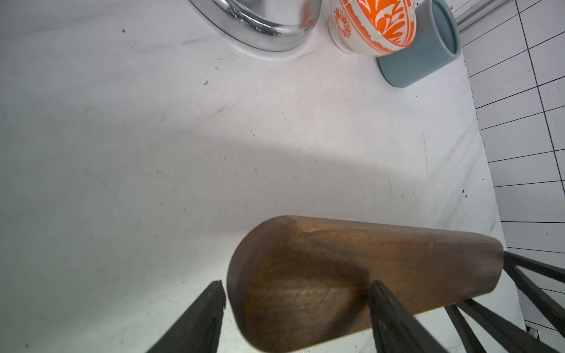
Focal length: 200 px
Question: If the blue-grey cup @ column 428, row 46 swapped spots with whatever lies at the centre of the frame, would the blue-grey cup @ column 428, row 46 head left or right?
(a) left
(b) right
Answer: a

Question: If the gripper slid straight sideways into the blue-grey cup @ column 428, row 46, which side of the blue-grey cup @ column 428, row 46, as the camera sees it, would not take the hit, right or left?
(a) right
(b) left
Answer: a

